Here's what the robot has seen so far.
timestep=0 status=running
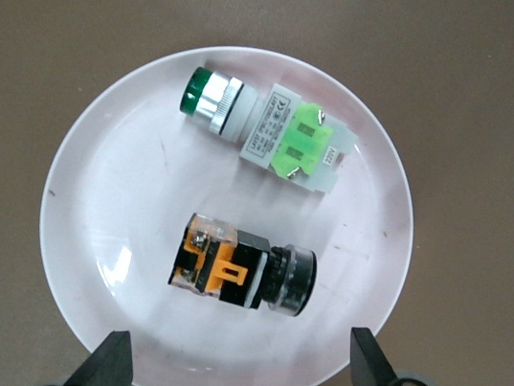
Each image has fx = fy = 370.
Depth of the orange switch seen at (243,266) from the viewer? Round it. 17 cm
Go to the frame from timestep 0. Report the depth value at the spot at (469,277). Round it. 22 cm
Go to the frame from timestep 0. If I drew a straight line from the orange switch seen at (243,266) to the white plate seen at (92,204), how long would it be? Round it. 9 cm
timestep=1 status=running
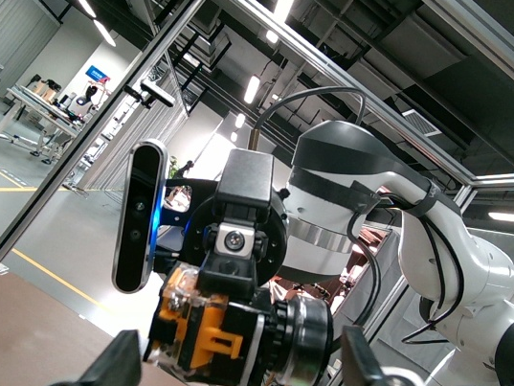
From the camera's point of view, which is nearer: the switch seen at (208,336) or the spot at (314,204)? the switch seen at (208,336)
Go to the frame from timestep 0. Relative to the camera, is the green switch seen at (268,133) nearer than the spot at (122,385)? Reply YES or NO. NO
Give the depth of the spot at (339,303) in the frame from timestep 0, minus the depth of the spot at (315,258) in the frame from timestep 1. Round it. -15 cm
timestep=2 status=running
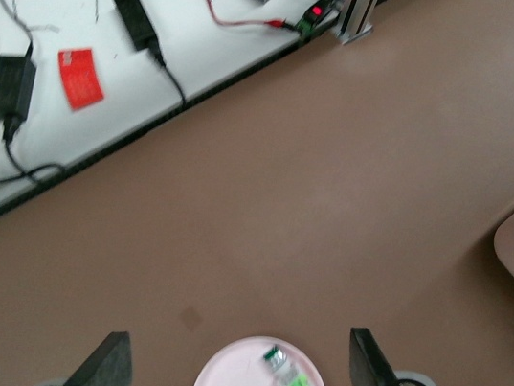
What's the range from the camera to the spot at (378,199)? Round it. 60 cm
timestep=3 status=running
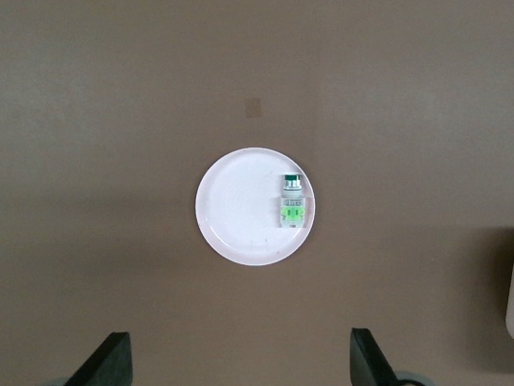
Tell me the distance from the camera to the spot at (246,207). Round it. 59 cm
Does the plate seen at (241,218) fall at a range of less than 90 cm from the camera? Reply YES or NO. YES
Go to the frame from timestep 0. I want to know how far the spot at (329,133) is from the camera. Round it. 17 cm
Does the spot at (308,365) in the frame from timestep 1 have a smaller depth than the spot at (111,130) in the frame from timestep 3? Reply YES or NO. YES
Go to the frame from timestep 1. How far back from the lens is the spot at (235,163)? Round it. 22 cm
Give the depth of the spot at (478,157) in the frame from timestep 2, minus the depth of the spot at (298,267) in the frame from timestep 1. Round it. 27 cm
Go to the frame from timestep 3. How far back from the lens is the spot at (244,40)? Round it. 56 cm
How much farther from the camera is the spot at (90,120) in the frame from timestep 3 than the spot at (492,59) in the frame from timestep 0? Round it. 38 cm
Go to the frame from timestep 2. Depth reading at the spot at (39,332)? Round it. 51 cm
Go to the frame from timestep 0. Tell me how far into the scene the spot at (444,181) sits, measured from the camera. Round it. 21 cm
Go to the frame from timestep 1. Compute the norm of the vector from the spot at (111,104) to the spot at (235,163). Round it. 105 cm
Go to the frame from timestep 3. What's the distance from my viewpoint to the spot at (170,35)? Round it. 56 cm
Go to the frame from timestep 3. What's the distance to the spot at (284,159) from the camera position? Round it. 57 cm
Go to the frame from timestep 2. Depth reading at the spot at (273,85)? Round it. 66 cm
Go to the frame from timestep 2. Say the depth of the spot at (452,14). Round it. 73 cm
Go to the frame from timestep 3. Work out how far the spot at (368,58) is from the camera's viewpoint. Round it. 56 cm
